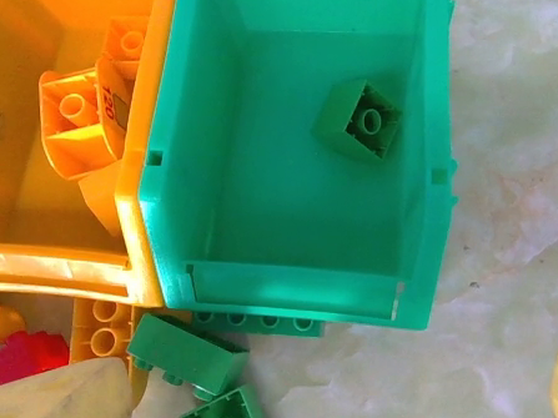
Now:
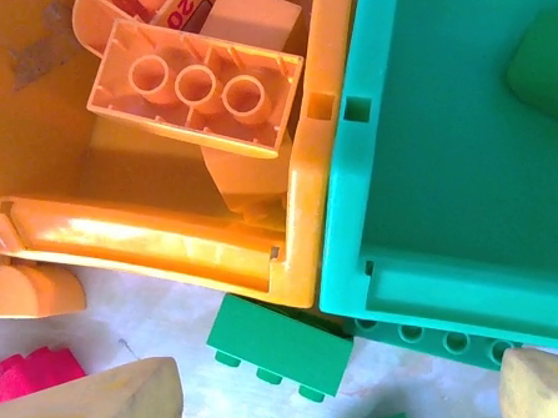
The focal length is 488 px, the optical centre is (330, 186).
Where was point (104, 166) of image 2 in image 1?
[25, 221]
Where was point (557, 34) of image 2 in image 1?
[340, 98]
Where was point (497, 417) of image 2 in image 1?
[323, 388]
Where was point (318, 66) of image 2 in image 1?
[133, 132]
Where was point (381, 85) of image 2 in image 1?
[171, 141]
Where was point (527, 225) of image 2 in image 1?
[338, 238]
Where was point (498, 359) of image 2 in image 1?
[304, 336]
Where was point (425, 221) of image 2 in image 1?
[262, 242]
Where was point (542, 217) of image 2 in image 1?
[349, 231]
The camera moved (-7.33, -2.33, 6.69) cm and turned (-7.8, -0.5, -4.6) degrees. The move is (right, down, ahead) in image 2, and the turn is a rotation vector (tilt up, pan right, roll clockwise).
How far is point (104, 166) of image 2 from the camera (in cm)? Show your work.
In image 1: (25, 221)
Lens distortion: small
With the camera's turn undone = (25, 221) rotated by (7.8, 0.5, 4.6) degrees = (31, 130)
Shift in x = 31 - 104 = -73 px
Pixels from centre = 31 - 330 = -299 px
Depth = (focal length * move right - pixels from centre * move ahead) / shift = (488 * (-7.33) - (-299) * 6.69) / (-73) = (-3577.04 - (-2000.31)) / (-73) = -1576.73 / (-73) = 21.6 cm
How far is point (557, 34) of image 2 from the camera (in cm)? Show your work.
In image 1: (340, 98)
Lens distortion: small
With the camera's turn undone = (340, 98) rotated by (7.8, 0.5, 4.6) degrees = (355, 29)
Shift in x = 355 - 557 = -202 px
Pixels from centre = 355 - 330 = 25 px
Depth = (focal length * move right - pixels from centre * move ahead) / shift = (488 * (-7.33) - 25 * 6.69) / (-202) = (-3577.04 - 167.25) / (-202) = -3744.29 / (-202) = 18.5 cm
